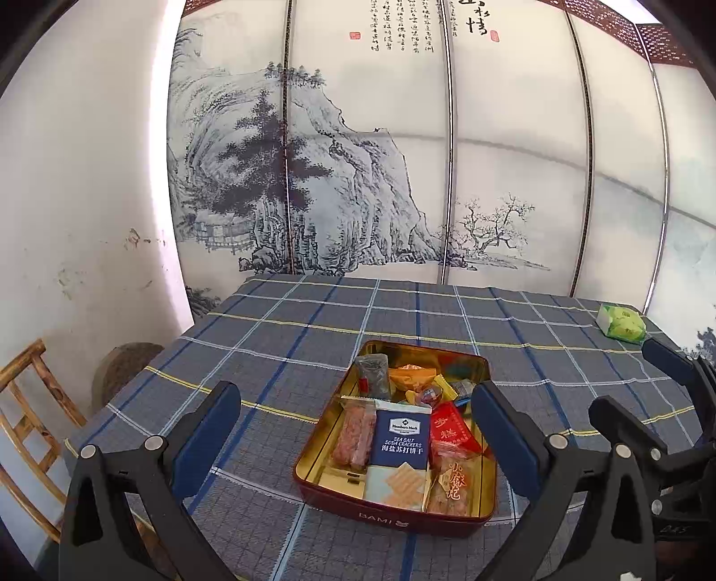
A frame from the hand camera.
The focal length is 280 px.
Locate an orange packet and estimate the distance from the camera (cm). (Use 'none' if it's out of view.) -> <411, 375>, 35 centimetres
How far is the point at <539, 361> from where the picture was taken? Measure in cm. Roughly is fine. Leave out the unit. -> 40
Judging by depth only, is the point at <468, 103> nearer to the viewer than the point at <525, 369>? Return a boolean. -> false
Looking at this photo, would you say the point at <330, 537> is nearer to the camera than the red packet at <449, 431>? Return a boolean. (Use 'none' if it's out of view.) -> true
